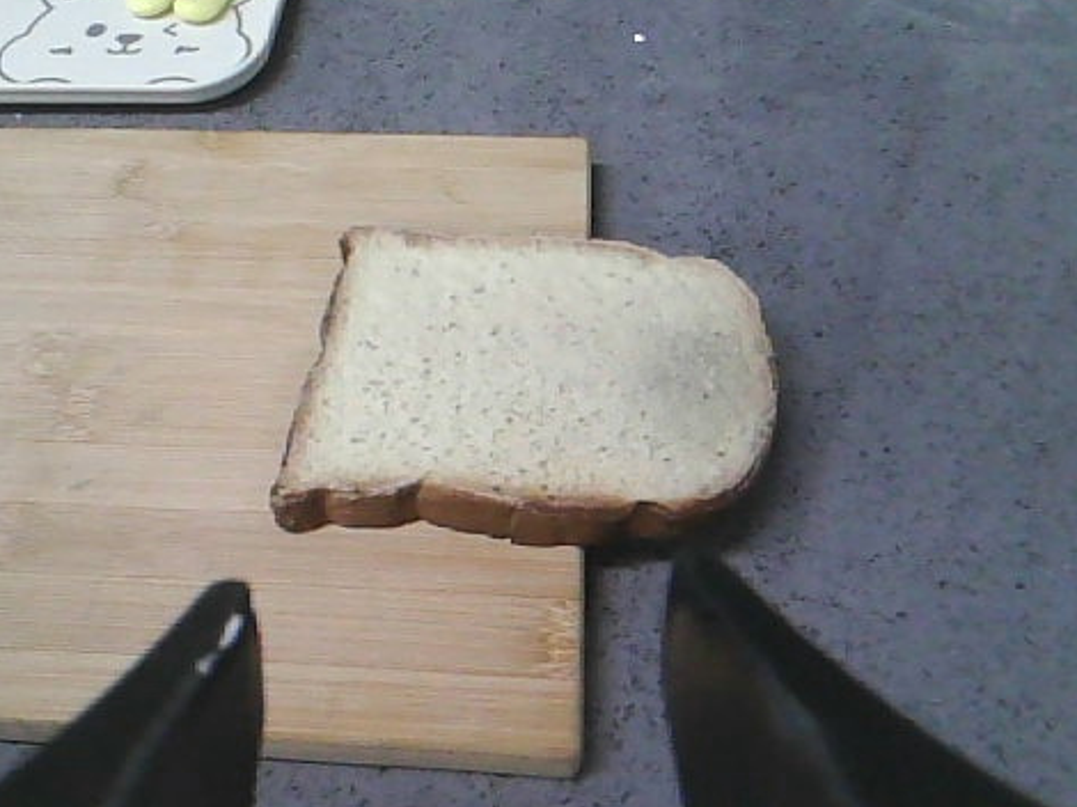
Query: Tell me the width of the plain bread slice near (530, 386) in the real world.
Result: 13.7 centimeters.
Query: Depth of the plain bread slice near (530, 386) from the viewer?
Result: 33.4 centimeters.
